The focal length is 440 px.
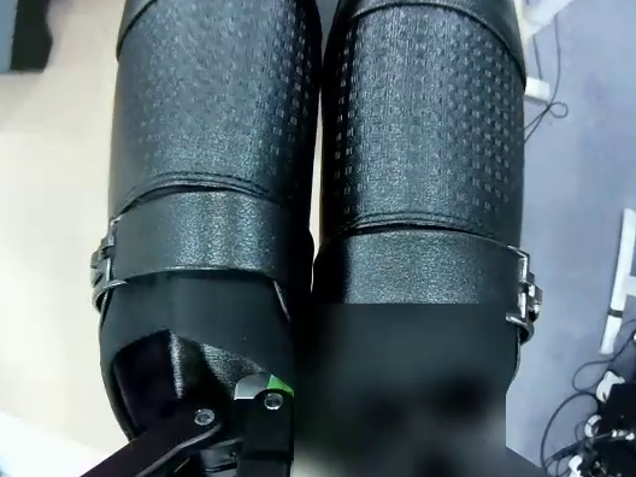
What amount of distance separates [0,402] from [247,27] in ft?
1.688

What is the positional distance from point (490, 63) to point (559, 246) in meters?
1.380

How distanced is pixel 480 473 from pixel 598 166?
1530 millimetres

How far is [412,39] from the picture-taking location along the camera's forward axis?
113mm

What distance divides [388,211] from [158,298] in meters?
0.061

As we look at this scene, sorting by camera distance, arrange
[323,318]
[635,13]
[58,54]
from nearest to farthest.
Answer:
1. [323,318]
2. [58,54]
3. [635,13]

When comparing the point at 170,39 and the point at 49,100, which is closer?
the point at 170,39

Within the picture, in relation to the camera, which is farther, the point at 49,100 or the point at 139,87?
the point at 49,100

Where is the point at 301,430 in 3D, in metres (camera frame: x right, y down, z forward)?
(-0.003, 0.044, 0.094)

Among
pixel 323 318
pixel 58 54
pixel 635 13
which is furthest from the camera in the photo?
pixel 635 13

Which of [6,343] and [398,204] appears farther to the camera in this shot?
[6,343]

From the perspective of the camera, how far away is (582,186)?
126.6 centimetres

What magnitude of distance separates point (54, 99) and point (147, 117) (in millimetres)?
367

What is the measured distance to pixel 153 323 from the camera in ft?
0.326

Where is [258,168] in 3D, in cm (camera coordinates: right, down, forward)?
(-1.6, -1.9, 11.3)

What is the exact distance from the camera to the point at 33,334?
1.271 ft

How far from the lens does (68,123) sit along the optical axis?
38.1 cm

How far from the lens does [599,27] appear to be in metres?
1.234

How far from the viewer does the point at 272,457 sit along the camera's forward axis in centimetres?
8.4

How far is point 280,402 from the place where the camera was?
10.1 cm

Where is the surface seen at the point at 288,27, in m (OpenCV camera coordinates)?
(-0.008, -0.063, 0.120)

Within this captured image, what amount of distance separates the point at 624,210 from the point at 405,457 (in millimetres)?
1596

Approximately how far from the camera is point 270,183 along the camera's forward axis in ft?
0.375
